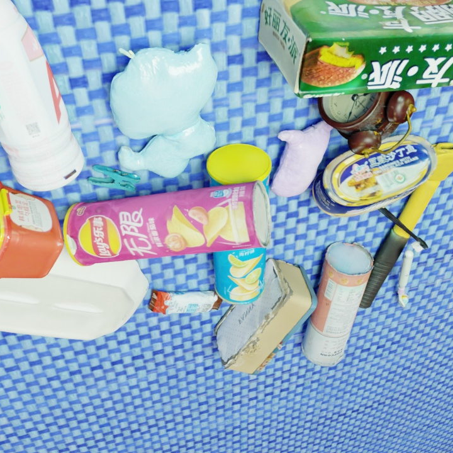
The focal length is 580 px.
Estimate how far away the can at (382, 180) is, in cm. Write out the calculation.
Opposite edges: (312, 193), (437, 161)
Actual size across the view ~ 15.4 cm
Size in pixels = sqrt((437 - 312)**2 + (193 - 161)**2) = 129 px
Depth = focal length * actual size / size in pixels = 580 * 15.4 / 129 = 69.2 cm
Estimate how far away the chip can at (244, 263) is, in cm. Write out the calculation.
Opposite edges: (238, 143), (238, 304)
Actual size across the view ~ 19.6 cm
Size in pixels = 304 - 143 = 161 px
Depth = focal length * actual size / size in pixels = 580 * 19.6 / 161 = 70.6 cm
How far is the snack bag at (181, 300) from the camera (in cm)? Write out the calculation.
Opposite edges: (149, 301), (221, 302)
Actual size across the view ~ 10.0 cm
Size in pixels = sqrt((221 - 149)**2 + (302 - 301)**2) = 72 px
Depth = focal length * actual size / size in pixels = 580 * 10.0 / 72 = 80.6 cm
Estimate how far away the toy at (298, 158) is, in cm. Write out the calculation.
Opposite edges: (308, 127), (287, 197)
Actual size across the view ~ 8.5 cm
Size in pixels = sqrt((308 - 287)**2 + (197 - 127)**2) = 73 px
Depth = focal length * actual size / size in pixels = 580 * 8.5 / 73 = 67.5 cm
